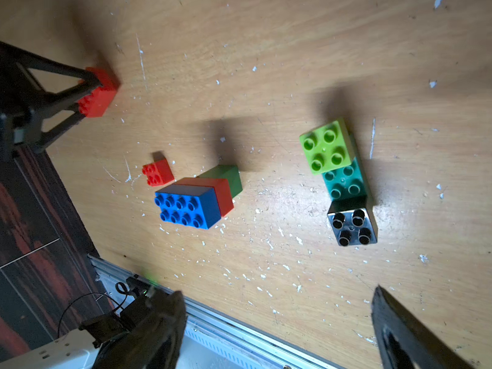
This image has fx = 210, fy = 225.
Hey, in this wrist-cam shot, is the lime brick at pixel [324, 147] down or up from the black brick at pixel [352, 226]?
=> up
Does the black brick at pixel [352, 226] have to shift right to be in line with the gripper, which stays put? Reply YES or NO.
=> NO
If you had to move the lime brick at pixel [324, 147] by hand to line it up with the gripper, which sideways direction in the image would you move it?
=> left
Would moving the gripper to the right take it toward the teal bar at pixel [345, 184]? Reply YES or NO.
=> YES
